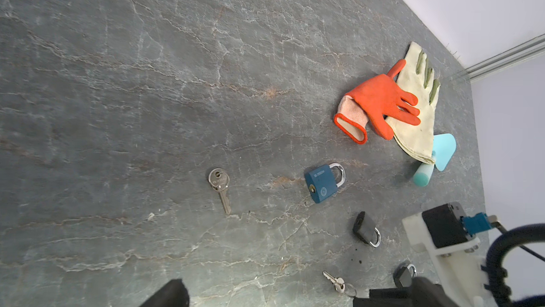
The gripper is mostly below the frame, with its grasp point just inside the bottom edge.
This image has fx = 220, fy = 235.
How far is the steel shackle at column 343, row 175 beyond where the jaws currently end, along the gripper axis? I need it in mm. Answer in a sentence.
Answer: To be level with the steel shackle at column 343, row 175, the gripper must still advance 207 mm.
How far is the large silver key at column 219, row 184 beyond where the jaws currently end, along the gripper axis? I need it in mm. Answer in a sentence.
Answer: To be level with the large silver key at column 219, row 184, the gripper must still advance 129 mm.
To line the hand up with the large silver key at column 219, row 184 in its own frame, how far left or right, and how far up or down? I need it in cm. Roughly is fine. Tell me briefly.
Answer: You'd move 7 cm left and 3 cm down.
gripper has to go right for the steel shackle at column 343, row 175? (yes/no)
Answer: Yes
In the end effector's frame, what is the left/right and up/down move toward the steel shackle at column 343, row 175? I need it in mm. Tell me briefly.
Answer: Move the gripper 73 mm right and 62 mm down.
